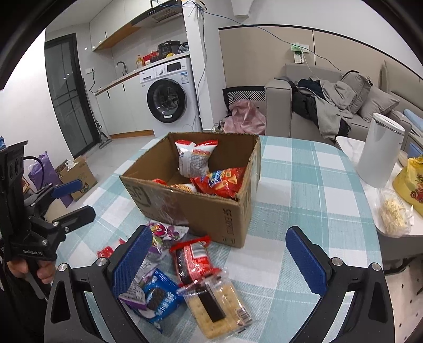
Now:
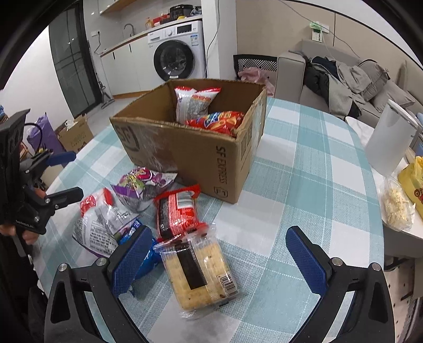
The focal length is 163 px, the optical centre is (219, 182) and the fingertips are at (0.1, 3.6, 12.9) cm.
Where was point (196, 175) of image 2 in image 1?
[206, 228]
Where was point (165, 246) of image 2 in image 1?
[186, 290]
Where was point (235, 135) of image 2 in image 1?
[238, 199]
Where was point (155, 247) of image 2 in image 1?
[177, 291]
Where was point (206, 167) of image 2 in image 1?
[215, 223]
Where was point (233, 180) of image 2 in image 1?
[238, 231]
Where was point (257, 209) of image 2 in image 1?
[262, 250]
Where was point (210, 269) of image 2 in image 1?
[228, 304]
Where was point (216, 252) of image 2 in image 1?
[231, 291]
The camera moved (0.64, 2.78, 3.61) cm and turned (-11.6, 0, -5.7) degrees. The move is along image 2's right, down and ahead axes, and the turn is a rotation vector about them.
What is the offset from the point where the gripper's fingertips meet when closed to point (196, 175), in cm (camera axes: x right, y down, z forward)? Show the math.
In image 1: (206, 228)
Lens distortion: too large to triangulate
Depth ~ 21.5 cm
Right of the camera = (x - centre x) * depth / focal length = (196 - 219) * 21.5 / 163 = -3.0 cm
Down from the camera = (y - centre y) * depth / focal length = (175 - 182) * 21.5 / 163 = -0.9 cm
Offset = (right, down, depth) - fingertips = (-3.0, -0.9, 21.5) - (0.1, 3.6, 12.9) = (-3.1, -4.5, 8.6) cm
Between the fingers? no
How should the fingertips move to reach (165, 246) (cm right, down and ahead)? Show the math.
In image 1: (186, 290)
Lens distortion: too large to triangulate
Depth ~ 17.1 cm
Right of the camera ~ -6.3 cm
Down from the camera ~ 7.4 cm
Offset = (right, down, depth) - fingertips = (-6.3, 7.4, 17.1) - (0.1, 3.6, 12.9) = (-6.4, 3.8, 4.2) cm
Between the fingers? no
